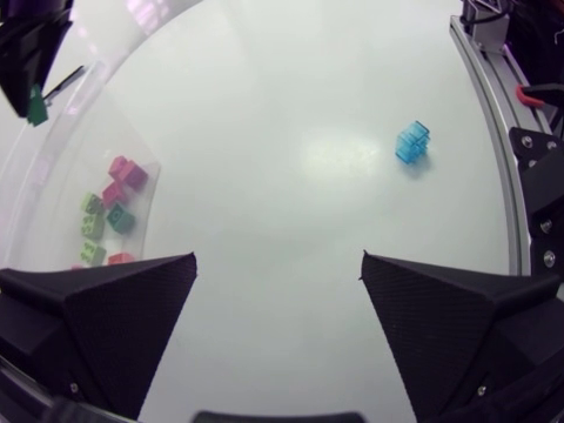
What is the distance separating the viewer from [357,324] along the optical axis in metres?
0.208

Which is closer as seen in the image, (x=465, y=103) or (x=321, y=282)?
(x=321, y=282)

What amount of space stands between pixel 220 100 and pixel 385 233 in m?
0.308

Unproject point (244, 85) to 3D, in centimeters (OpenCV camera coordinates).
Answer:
(-5.8, -19.6, 37.8)

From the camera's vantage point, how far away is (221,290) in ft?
0.831

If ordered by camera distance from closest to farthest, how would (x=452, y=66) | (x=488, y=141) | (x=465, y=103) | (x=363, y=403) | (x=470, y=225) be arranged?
(x=363, y=403) → (x=470, y=225) → (x=488, y=141) → (x=465, y=103) → (x=452, y=66)

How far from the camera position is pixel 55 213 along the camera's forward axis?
0.170 metres

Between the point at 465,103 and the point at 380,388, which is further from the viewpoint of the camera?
the point at 465,103

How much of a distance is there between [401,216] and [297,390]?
18.5cm

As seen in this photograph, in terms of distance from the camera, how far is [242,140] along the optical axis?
328mm

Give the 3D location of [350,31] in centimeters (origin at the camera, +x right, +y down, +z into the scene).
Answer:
(12.4, -31.6, 38.1)

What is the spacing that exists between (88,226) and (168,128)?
8.96 inches

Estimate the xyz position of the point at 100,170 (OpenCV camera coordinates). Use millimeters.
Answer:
(-195, -40, 236)

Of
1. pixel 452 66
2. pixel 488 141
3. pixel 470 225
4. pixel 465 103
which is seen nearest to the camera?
pixel 470 225

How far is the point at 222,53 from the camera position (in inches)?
17.66

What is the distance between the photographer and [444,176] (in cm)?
23.8

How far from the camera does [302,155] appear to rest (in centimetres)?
29.4

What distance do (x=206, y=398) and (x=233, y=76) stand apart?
453 millimetres

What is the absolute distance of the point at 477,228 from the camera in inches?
8.17

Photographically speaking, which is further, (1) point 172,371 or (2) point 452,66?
(2) point 452,66

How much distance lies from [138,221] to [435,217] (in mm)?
335

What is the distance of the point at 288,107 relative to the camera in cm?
33.2

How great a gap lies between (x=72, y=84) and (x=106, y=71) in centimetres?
53.9
